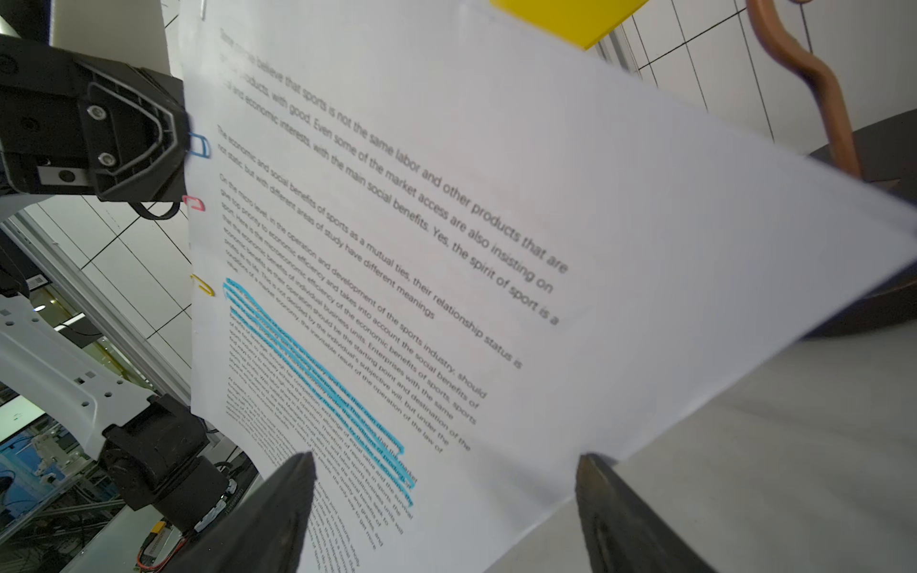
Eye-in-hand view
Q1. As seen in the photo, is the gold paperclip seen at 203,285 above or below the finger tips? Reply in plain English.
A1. In the photo, the gold paperclip seen at 203,285 is above the finger tips.

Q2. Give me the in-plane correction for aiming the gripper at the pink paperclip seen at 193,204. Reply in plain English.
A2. Move 13.0 centimetres left and 5.0 centimetres up to align with the pink paperclip seen at 193,204.

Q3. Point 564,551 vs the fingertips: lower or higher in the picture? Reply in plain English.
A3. Point 564,551 is lower in the picture.

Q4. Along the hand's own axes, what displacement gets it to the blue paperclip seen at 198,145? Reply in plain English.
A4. The fingertips will meet the blue paperclip seen at 198,145 after a gripper-frame move of 11.1 centimetres left, 7.6 centimetres up and 9.0 centimetres forward.

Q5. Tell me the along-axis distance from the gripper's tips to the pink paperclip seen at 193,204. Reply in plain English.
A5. Something like 10.0 centimetres.

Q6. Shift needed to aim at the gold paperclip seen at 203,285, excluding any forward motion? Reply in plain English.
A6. I'd say 14.2 centimetres left and 0.5 centimetres up.

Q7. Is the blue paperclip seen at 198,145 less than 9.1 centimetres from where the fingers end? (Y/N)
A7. N.

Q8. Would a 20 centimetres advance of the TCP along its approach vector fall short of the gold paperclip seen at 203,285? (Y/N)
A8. N.

